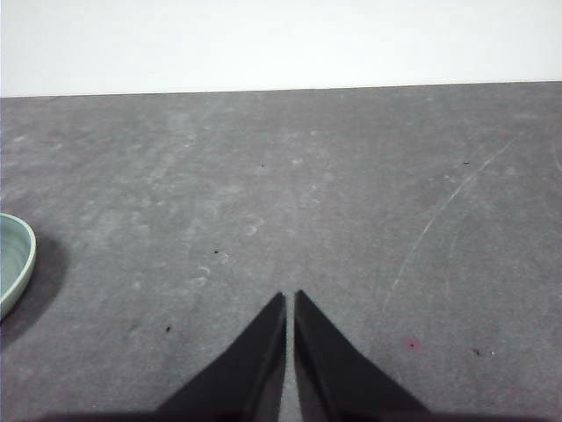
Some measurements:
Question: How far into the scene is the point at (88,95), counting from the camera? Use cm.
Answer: 73.7 cm

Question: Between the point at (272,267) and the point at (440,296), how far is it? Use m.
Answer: 0.124 m

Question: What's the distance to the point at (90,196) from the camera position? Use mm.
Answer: 420 mm

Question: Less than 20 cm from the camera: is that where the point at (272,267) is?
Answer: No

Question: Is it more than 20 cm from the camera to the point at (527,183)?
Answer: Yes

